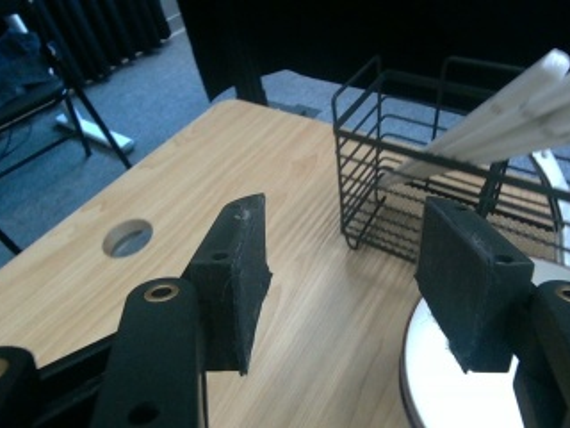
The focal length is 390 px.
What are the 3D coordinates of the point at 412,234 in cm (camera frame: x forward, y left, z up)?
(33.8, -11.3, -1.8)

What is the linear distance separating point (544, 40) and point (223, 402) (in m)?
1.080

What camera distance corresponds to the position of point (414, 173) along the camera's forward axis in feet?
0.878

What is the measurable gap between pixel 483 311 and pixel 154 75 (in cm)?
223.1

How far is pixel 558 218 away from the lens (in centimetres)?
23.5

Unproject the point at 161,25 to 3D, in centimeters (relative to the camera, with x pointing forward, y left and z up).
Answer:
(223.7, 70.1, 107.0)

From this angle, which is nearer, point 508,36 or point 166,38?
point 508,36

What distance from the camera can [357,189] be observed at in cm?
36.8

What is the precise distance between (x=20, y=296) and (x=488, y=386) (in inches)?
14.95

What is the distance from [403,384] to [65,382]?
0.510ft

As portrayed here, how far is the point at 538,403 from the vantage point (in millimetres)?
62

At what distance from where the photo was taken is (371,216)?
34.1 cm

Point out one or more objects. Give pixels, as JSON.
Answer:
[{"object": "basket", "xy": [481, 191]}]

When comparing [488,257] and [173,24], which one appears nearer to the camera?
[488,257]

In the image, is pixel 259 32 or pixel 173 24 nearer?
pixel 259 32

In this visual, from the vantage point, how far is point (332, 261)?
13.12 inches

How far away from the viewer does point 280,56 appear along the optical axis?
144.0cm

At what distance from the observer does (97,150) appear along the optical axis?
5.345 feet
